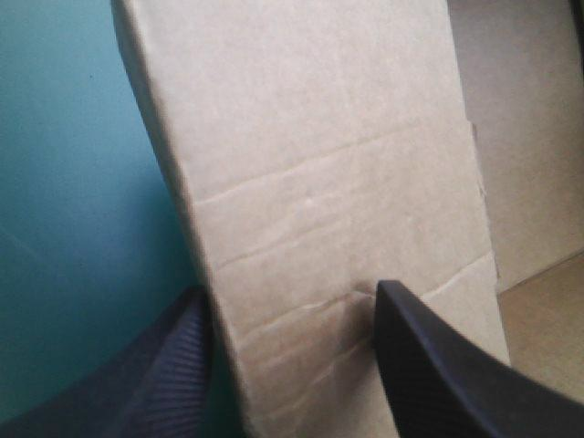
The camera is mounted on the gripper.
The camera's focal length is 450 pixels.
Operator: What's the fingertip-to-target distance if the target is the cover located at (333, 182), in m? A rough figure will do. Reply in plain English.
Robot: approx 0.04 m
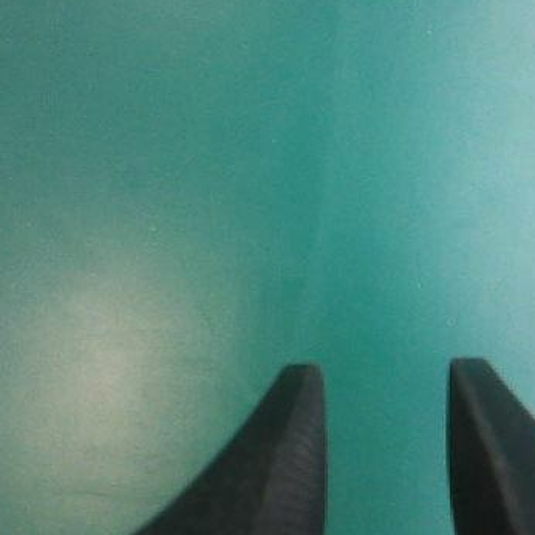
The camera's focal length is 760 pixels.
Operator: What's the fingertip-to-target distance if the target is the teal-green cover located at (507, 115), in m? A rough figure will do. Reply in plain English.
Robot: approx 0.16 m
